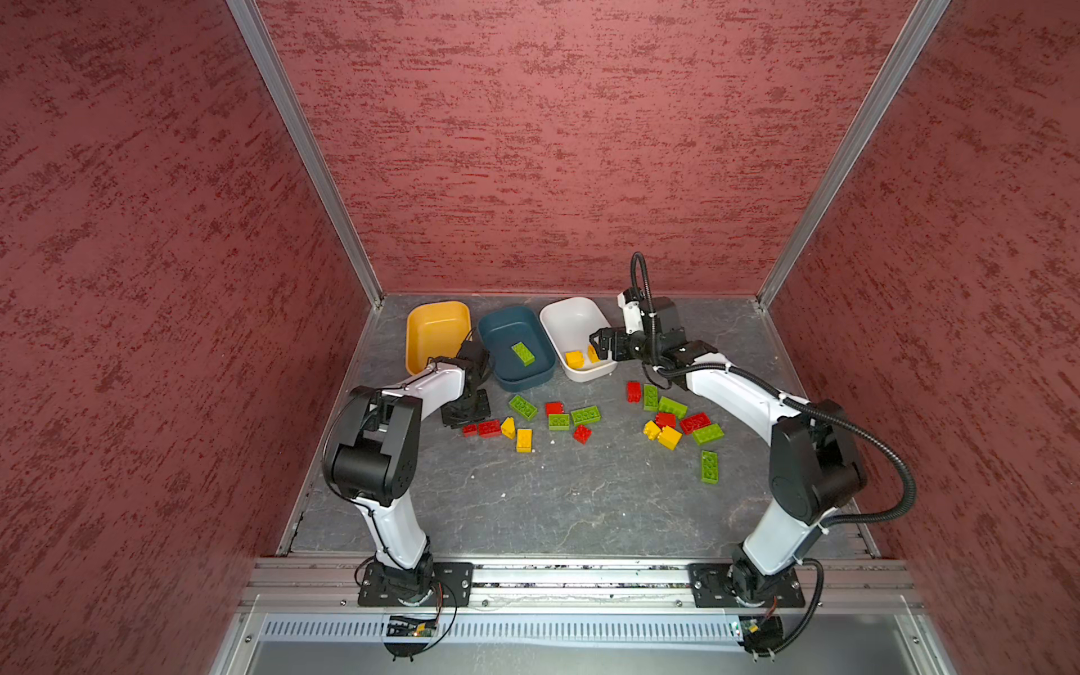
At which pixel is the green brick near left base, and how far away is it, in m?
(527, 358), 1.074 m
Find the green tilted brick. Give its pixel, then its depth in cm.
(518, 403), 98.8 cm
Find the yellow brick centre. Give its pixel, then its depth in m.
(574, 359), 1.053 m
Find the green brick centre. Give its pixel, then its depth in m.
(590, 414), 0.965 m
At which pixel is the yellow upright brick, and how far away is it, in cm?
(524, 437), 93.9 cm
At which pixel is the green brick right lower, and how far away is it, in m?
(702, 435), 0.940 m
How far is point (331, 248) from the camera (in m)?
1.04
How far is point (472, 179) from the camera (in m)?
0.97
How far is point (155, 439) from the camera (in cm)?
57.2
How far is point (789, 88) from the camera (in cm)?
82.7
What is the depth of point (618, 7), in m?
0.72
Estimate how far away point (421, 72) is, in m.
0.80
